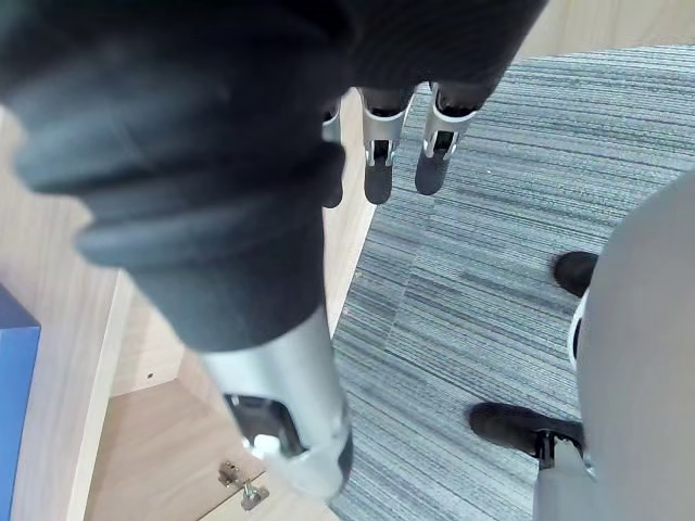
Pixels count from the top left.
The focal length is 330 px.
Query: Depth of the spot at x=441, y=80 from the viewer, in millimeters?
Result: 71
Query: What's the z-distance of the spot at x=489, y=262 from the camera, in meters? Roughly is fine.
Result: 0.57
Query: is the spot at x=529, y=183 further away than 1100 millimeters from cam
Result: no
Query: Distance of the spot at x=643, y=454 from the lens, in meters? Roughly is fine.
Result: 0.12
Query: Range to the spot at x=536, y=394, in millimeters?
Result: 533
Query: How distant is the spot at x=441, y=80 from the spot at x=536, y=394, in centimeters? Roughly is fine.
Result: 60
